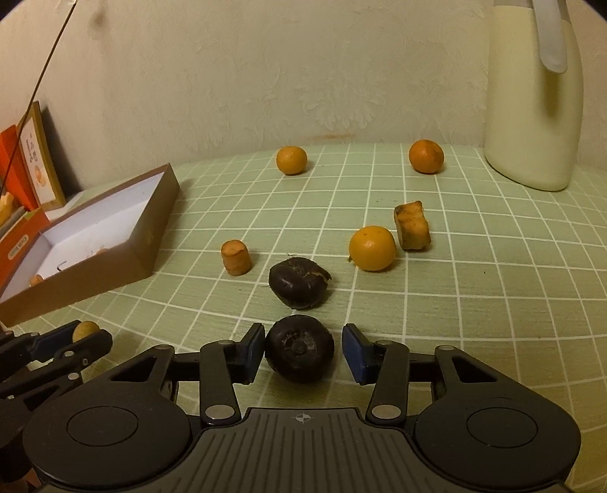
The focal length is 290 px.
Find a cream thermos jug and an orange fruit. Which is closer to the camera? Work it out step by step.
Cream thermos jug: pixel (532, 154), depth: about 22.1 cm
Orange fruit: pixel (371, 248), depth: about 19.2 cm
Comparison: 19.2 < 22.1
Answer: orange fruit
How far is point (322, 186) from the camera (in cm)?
31.7
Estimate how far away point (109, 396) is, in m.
0.054
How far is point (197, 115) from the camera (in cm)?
44.8
